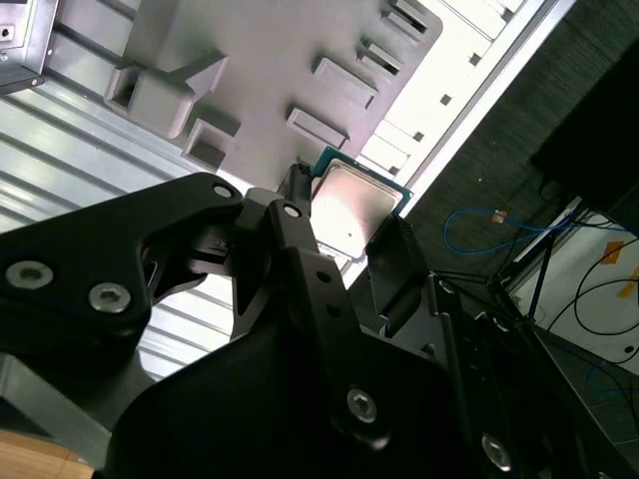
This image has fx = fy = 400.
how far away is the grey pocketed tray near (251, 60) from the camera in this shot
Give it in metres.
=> roughly 0.330 metres
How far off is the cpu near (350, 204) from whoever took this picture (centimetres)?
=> roughly 14.5 centimetres
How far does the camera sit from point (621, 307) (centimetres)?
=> roughly 142.4 centimetres
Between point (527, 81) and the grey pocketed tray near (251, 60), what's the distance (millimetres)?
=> roughly 1093 millimetres
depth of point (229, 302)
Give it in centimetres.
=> roughly 47.4 centimetres
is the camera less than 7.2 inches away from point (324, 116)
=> nope
